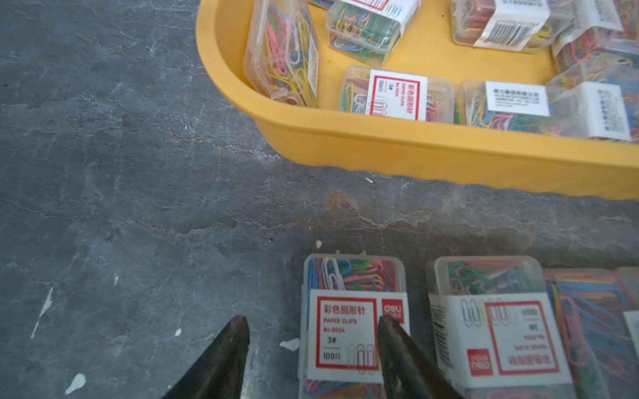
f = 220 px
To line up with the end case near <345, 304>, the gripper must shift right.
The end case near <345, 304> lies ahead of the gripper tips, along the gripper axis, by 0.5 inches.
